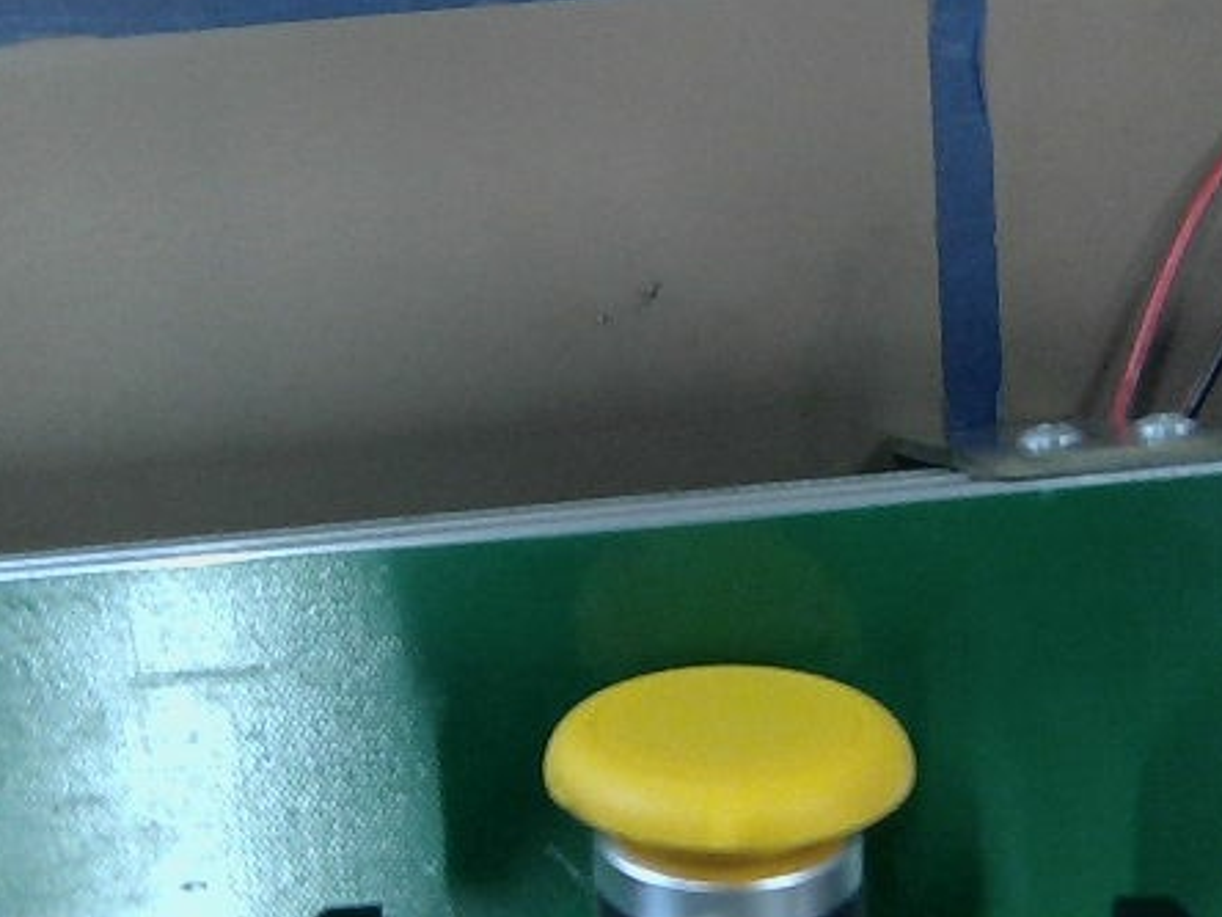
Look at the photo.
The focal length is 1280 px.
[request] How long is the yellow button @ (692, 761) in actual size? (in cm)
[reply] The overall length of the yellow button @ (692, 761) works out to 4.2 cm.
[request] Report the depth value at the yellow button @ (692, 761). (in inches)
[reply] The distance between the lens and the yellow button @ (692, 761) is 5.6 in.
